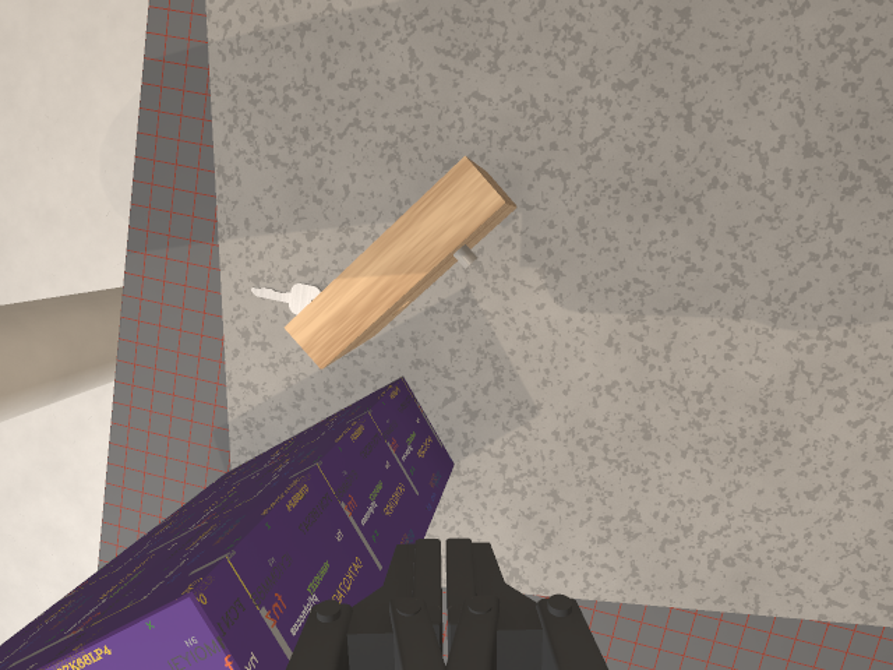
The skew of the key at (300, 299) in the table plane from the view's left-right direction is 10°.
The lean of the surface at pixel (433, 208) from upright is 90°.
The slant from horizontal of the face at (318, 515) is 90°.
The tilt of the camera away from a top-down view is 13°.
